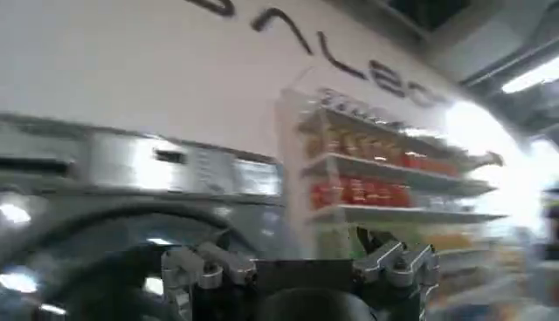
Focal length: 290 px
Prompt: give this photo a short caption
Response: blurry view of a silver machine and stocked shelves

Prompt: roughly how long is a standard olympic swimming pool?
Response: 50 meters

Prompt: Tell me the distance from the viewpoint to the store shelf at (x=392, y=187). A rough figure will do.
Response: Estimated at 2.2 m.

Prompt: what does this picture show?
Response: it shows a motion-blurred view of a silver machine with a round dark front beside white shelves full of goods, with a gripper at the bottom edge.

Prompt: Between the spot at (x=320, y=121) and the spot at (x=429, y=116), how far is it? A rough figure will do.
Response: approx 2.7 m

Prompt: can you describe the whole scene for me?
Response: it's a blurry, tilted view with what looks like the front of a silver front-loading washing machine on the left and white shelves stocked with colorful items on the right. big dark letters run along the pale wall above, and bright lights glare on the right side. parts of a black and grey gripper poke in at the bottom.

